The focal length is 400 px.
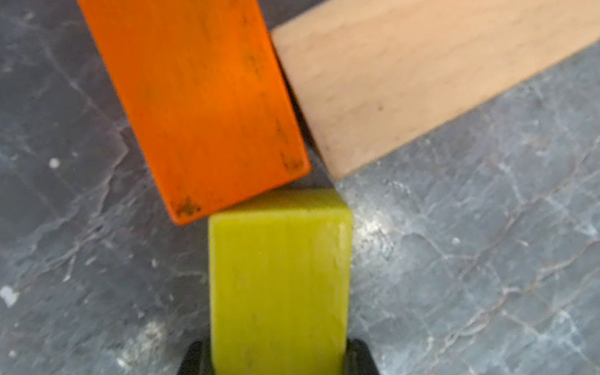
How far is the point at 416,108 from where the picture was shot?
0.077 metres

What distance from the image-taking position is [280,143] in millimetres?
73

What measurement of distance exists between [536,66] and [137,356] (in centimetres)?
10.6

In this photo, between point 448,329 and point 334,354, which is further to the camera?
point 448,329

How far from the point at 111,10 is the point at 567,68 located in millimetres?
98

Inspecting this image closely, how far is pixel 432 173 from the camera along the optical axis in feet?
0.315

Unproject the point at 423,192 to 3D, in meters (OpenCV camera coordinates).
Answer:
(0.029, 0.001, 0.097)

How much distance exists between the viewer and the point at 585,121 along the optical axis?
3.87 inches

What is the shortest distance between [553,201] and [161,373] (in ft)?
0.343

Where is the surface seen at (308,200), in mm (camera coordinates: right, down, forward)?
(1, 2, 84)

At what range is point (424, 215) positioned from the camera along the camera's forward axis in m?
0.099

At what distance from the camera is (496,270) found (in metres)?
0.107

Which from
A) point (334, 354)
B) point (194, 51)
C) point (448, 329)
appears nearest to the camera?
point (194, 51)

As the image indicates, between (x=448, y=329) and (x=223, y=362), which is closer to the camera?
(x=223, y=362)

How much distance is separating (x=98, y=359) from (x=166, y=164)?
0.055 m

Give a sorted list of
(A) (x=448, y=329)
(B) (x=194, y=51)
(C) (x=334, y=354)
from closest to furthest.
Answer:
(B) (x=194, y=51), (C) (x=334, y=354), (A) (x=448, y=329)

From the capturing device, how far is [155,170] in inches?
2.82

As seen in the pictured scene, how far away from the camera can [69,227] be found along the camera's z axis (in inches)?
3.38

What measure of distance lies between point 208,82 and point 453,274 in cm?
7.6

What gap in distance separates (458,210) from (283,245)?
0.153 feet

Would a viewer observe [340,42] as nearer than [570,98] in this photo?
Yes

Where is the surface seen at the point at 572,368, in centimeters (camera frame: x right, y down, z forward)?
(7.4, 4.6, 12.0)

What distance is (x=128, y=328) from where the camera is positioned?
0.096 meters
